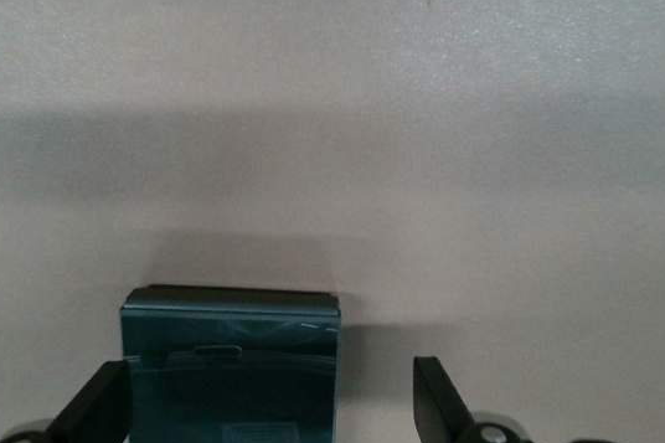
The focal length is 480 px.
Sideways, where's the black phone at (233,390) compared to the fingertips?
Left by 1.1 centimeters.
